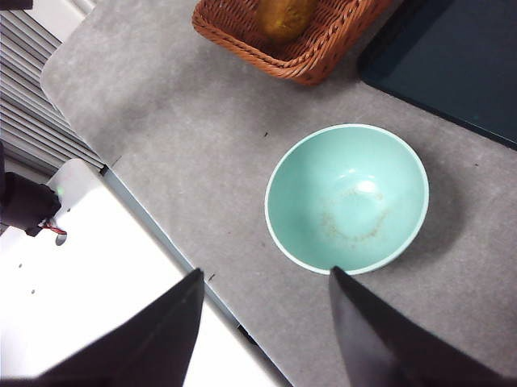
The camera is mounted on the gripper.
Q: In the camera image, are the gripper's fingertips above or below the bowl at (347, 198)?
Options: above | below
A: below
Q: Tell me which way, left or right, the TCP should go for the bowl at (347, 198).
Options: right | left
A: right
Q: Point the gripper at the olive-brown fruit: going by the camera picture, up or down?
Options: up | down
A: up
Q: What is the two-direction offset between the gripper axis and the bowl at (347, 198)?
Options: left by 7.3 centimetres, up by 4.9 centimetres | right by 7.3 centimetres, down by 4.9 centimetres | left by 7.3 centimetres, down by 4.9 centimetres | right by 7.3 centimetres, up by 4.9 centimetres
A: right by 7.3 centimetres, down by 4.9 centimetres
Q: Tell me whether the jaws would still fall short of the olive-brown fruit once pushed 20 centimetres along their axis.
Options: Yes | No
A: Yes
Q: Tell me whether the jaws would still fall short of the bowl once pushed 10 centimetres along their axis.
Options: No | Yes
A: Yes
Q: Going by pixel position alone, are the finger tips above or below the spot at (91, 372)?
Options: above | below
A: above
